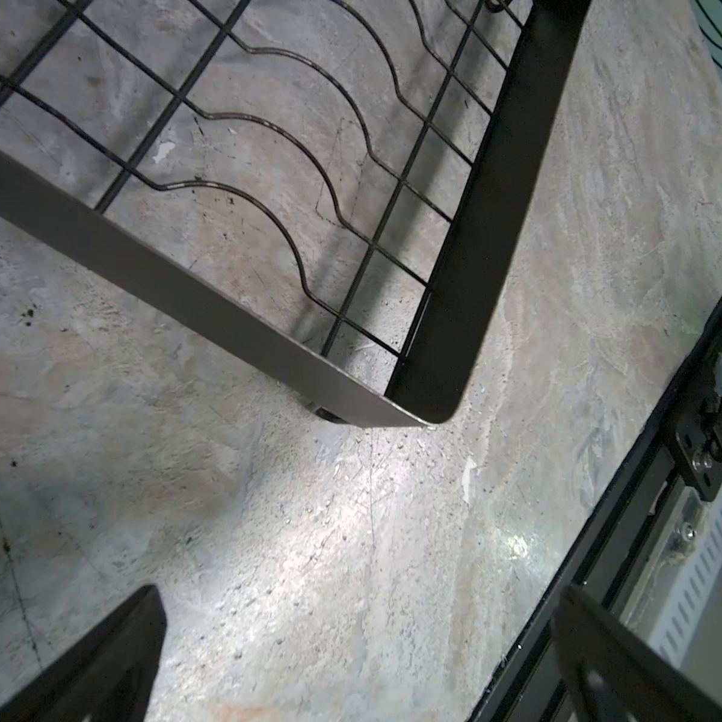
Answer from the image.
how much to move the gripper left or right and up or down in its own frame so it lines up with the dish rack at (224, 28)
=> 5.7 cm to the left / 13.2 cm up
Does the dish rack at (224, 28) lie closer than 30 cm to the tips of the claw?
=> yes
